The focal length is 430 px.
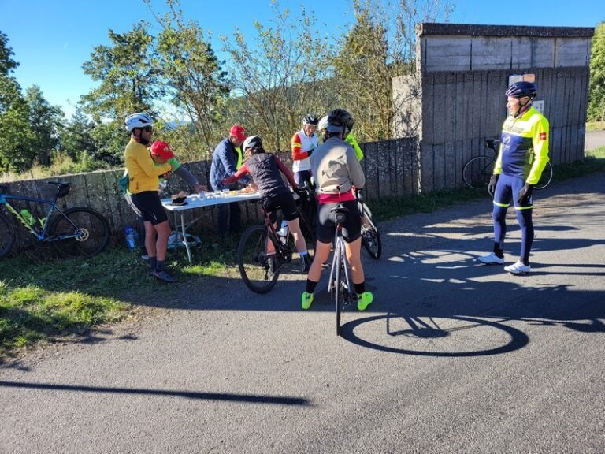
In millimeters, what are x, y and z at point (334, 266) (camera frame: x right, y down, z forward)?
(301, 368, 4102)

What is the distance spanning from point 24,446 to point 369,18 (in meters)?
10.3

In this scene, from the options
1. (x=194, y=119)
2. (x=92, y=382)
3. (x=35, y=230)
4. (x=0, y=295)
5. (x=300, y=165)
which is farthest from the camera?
(x=194, y=119)

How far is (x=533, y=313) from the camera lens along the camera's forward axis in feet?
13.6

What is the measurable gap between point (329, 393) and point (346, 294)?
1.27m

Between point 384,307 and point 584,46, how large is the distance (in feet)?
39.9

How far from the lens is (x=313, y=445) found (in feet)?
8.45

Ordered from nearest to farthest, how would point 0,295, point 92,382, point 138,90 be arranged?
point 92,382
point 0,295
point 138,90

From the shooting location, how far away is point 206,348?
3818 millimetres

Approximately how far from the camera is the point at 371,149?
902 centimetres

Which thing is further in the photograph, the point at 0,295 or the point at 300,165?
the point at 300,165

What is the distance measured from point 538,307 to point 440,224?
12.0ft

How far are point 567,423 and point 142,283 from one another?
14.9 ft

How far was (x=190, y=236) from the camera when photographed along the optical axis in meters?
6.54

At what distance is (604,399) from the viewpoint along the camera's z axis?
2.85 m

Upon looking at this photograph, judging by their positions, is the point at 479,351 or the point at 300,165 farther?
the point at 300,165

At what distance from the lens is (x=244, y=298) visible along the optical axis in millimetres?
4910

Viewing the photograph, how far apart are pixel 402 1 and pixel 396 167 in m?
4.04

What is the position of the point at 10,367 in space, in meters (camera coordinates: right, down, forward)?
(-2.45, 1.18, 3.65)

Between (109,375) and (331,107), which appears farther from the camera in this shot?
(331,107)

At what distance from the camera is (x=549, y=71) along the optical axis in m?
11.6

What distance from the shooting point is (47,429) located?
285 centimetres

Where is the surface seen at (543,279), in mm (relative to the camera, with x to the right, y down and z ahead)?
(2769, 603, 5000)
